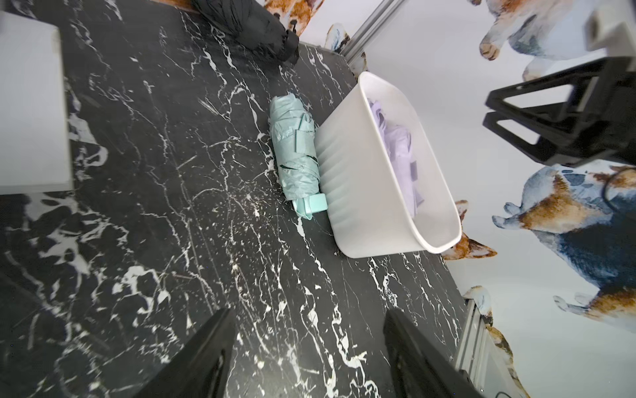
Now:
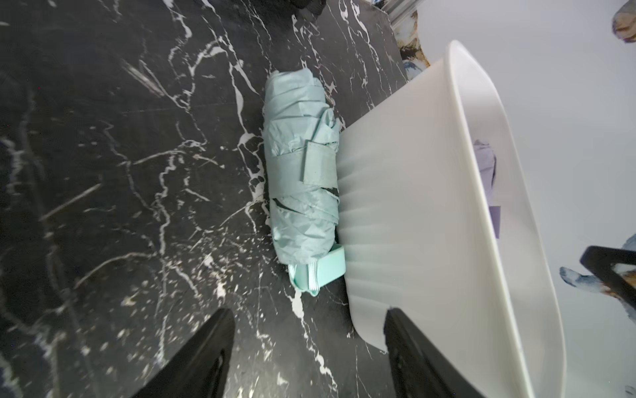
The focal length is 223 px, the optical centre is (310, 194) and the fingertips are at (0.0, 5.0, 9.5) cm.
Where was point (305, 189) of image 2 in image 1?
[297, 156]
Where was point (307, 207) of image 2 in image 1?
[300, 166]
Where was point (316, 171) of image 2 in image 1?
[302, 146]
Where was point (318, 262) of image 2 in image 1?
[310, 197]
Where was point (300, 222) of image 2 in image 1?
[296, 174]
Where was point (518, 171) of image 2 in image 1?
[425, 139]
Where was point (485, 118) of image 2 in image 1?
[399, 112]
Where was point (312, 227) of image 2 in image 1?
[304, 177]
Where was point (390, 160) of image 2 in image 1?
[341, 137]
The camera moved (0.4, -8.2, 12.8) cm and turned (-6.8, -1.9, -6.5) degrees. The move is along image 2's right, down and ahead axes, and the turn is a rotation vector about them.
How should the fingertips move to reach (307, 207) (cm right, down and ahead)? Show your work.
Same point in image 1: (300, 166)
Lens distortion: small
With the camera's turn undone = (300, 166) rotated by (6.8, 1.9, 6.5) degrees = (312, 138)
Disparity in y = 138 - 207 = -69 px
Pixels from centre = 138 - 194 = -56 px
Depth = (focal length * move down - pixels from centre * move ahead) / disparity = (223 * (-8.2) - (-56) * 12.8) / (-69) = (-1828.6 - (-716.8)) / (-69) = -1111.8 / (-69) = 16.1 cm
Right of the camera = (x - centre x) * depth / focal length = (307 - 310) * 16.1 / 223 = -0.2 cm
Down from the camera = (y - centre y) * depth / focal length = (207 - 194) * 16.1 / 223 = 0.9 cm
From the fingertips = (right, down, depth) - fingertips = (-0.2, 0.9, 16.1) - (0.0, 5.0, 9.5) = (-0.2, -4.1, 6.6) cm
Would closing now pinch that exact spot? no
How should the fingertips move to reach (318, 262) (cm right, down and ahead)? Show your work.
Same point in image 1: (310, 197)
Lens distortion: small
With the camera's turn undone = (310, 197) rotated by (6.8, 1.9, 6.5) degrees = (319, 171)
Disparity in y = 171 - 262 = -91 px
Pixels from centre = 171 - 194 = -23 px
Depth = (focal length * move down - pixels from centre * move ahead) / disparity = (223 * (-8.2) - (-23) * 12.8) / (-91) = (-1828.6 - (-294.4)) / (-91) = -1534.2 / (-91) = 16.9 cm
Right of the camera ≈ 0.6 cm
Down from the camera ≈ 4.9 cm
From the fingertips = (right, down, depth) - fingertips = (0.6, 4.9, 16.9) - (0.0, 5.0, 9.5) = (0.6, -0.1, 7.4) cm
Would closing now pinch that exact spot? no
